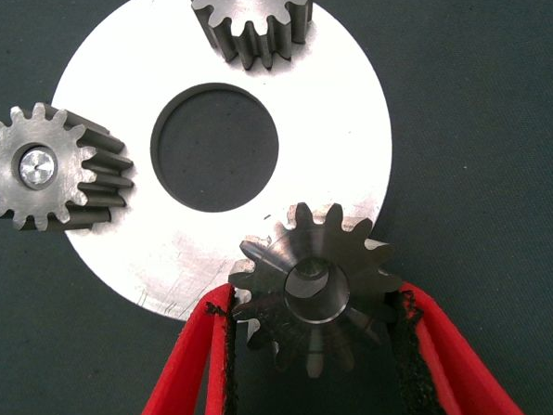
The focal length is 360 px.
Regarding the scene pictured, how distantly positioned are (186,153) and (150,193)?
0.022m

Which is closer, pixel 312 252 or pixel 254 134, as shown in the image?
pixel 312 252

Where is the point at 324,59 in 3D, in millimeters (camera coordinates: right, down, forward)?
(19, -59, 140)

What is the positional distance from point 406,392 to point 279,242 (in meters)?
0.043

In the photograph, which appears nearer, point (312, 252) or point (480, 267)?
point (312, 252)

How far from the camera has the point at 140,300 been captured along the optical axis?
143 millimetres

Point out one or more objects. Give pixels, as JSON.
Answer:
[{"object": "gear", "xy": [315, 281]}]

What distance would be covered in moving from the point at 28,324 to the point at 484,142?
20.7 centimetres

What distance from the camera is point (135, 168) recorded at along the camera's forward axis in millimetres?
144

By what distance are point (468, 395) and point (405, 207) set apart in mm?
89

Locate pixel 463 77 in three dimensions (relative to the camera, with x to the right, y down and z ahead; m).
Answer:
(0.078, -0.054, 0.146)

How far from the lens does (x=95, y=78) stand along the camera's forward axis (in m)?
0.144

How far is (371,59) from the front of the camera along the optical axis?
0.481 ft

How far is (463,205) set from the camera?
0.145 meters

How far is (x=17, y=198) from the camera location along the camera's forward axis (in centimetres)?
11.9

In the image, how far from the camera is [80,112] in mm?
145

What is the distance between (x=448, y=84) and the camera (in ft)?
0.478
